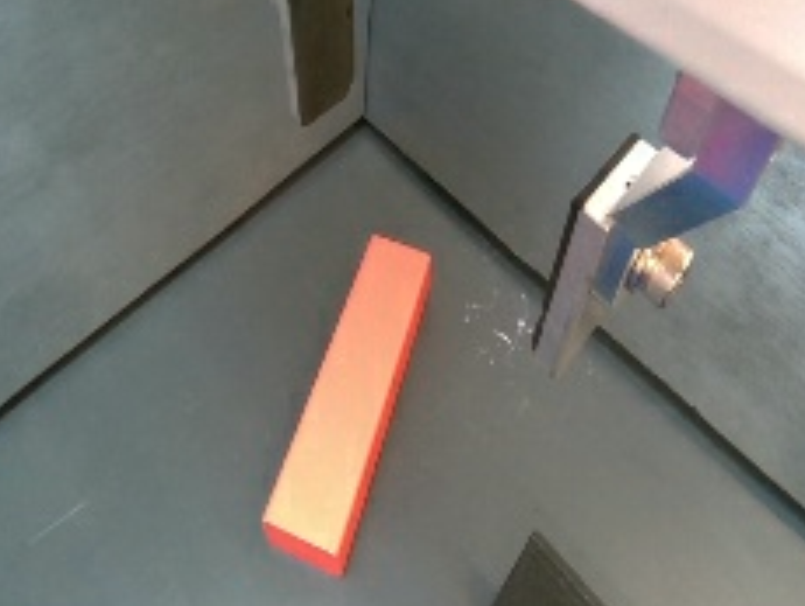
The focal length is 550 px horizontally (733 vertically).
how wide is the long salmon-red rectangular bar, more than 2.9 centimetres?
yes
